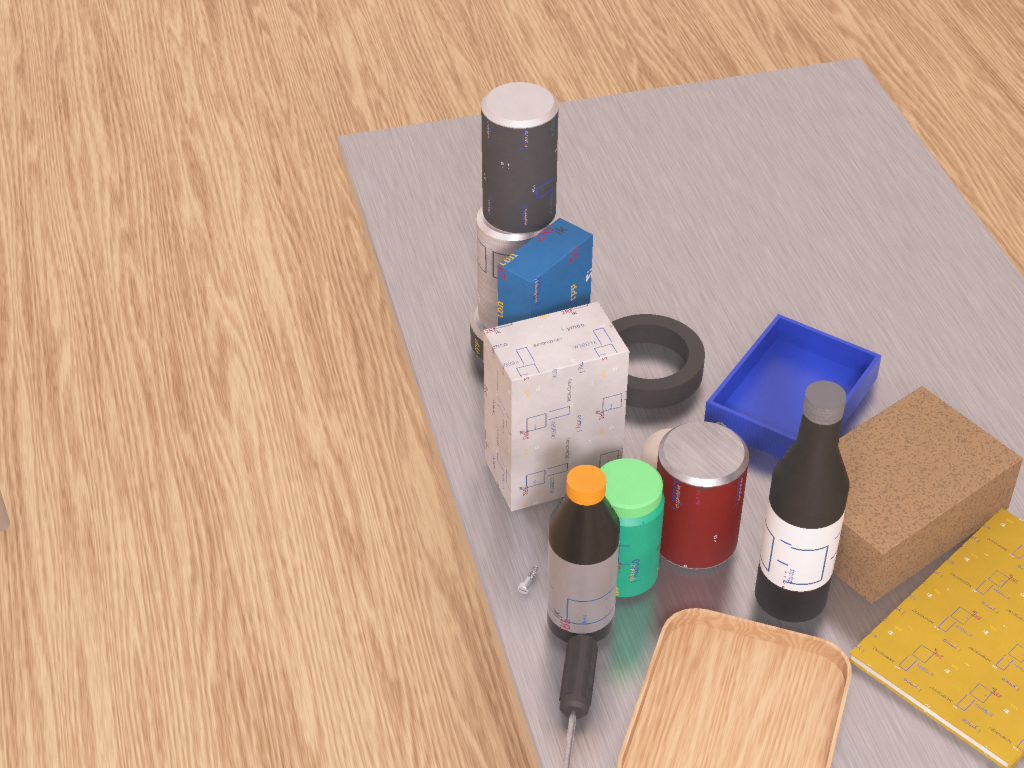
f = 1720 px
The depth at the screwdriver at column 577, row 684 is 1.3 meters.
Between the point at column 796, row 342 and the box at column 916, row 490, the object deeper in the scene is the point at column 796, row 342.
Measured point to point, the box at column 916, row 490 and the bottle at column 583, row 558 are 0.3 meters apart.
From the camera's viewpoint, the farther of the point at column 622, row 362 and the point at column 1022, row 338 is the point at column 1022, row 338.
The vector from the point at column 859, row 380 to the screwdriver at column 577, row 684 has a length of 0.4 meters.
The camera's distance to the bottle at column 583, row 558 comes out to 1.3 meters.
The vector from the point at column 464, row 738 to the point at column 553, row 697 has a length of 0.8 meters.
